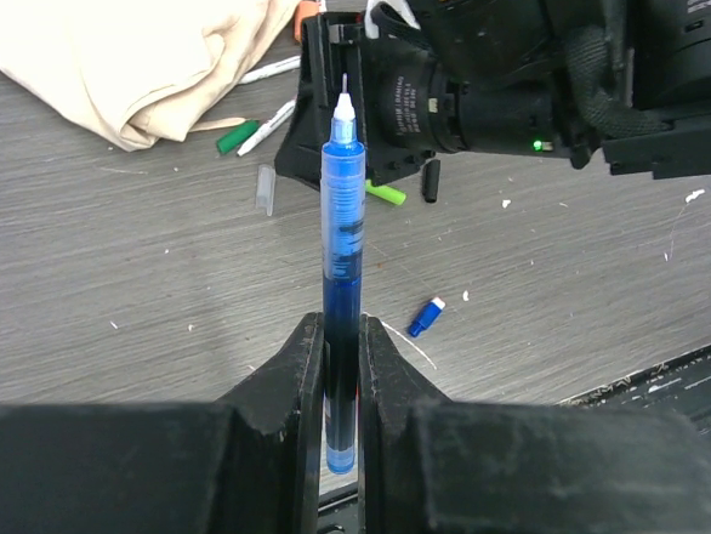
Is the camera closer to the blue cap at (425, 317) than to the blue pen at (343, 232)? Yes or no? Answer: No
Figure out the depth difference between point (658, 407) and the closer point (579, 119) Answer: About 231 mm
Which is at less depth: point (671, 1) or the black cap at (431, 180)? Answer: Point (671, 1)
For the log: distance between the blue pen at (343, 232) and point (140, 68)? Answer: About 337 mm
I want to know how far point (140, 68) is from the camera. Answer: About 361 mm
